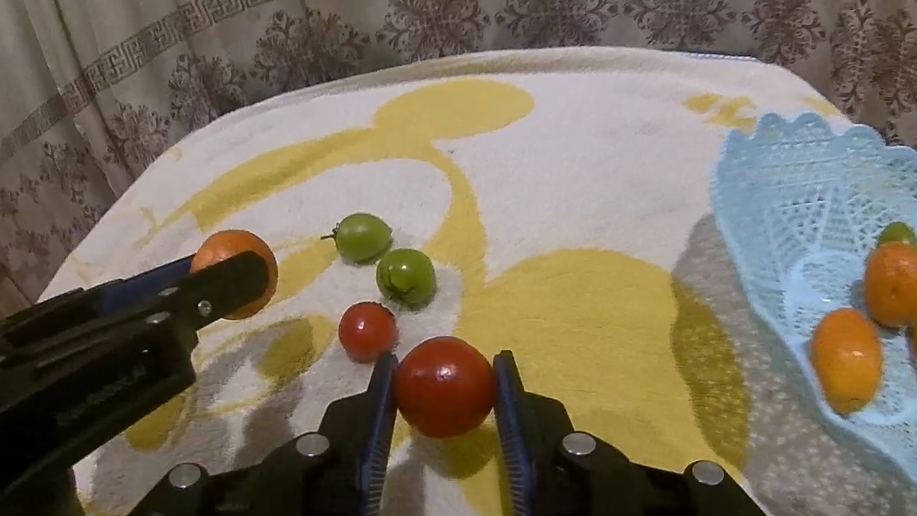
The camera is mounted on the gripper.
**Question:** What's the depth to the green fruit at (405,271)? A rough figure will do.
**Answer:** About 0.20 m

**Question:** What's the depth to the light blue lattice basket? A rough figure will do.
**Answer:** About 0.17 m

**Question:** What's the depth to the red tomato at (444,384)? A rough figure will do.
**Answer:** About 0.11 m

**Question:** How much jaw opening does the green fruit at (405,271) require? A rough figure will do.
**Answer:** About 0.03 m

**Question:** Compared to 0.01 m, is the red tomato at (444,384) wider?
**Answer:** Yes

